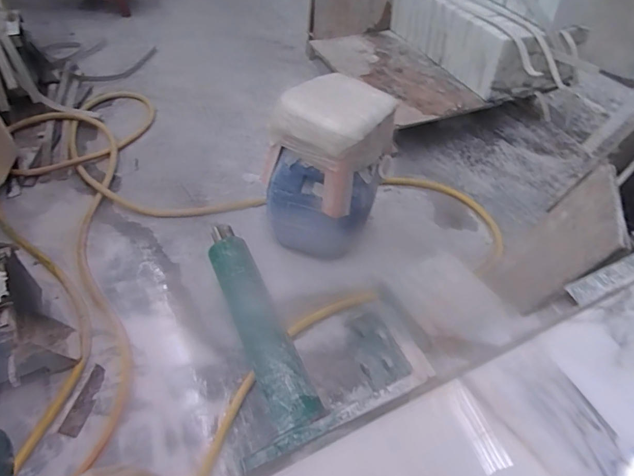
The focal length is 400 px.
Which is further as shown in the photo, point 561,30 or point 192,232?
point 561,30

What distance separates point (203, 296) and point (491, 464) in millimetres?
1133

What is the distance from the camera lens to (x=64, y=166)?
1.70 metres

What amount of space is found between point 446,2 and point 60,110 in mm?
2031

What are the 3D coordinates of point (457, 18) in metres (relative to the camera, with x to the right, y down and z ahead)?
(0.709, -1.119, 2.022)

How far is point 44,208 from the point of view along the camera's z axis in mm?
1597

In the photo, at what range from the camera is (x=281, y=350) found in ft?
2.42

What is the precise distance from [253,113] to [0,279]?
4.656 feet

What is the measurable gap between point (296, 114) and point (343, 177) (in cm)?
24.4

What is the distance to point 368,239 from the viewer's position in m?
1.76

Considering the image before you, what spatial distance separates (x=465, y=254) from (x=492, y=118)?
995 mm

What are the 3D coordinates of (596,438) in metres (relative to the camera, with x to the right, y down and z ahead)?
(0.388, 0.277, 0.609)

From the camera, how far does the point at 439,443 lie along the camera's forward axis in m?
0.58

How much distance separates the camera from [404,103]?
199.8 centimetres

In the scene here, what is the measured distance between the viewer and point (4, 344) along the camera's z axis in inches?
40.77

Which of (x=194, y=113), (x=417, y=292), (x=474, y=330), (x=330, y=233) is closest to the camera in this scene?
(x=474, y=330)

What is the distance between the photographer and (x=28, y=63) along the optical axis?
2.04 metres

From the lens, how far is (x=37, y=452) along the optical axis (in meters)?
1.11

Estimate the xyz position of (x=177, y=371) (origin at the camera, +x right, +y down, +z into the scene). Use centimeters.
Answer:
(-46.2, 43.2, 133.4)

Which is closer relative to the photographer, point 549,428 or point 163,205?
point 549,428

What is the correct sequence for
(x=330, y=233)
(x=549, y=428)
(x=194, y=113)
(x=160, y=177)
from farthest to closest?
(x=194, y=113), (x=160, y=177), (x=330, y=233), (x=549, y=428)

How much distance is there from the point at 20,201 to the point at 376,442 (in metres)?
1.70

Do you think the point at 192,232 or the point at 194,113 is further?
the point at 194,113
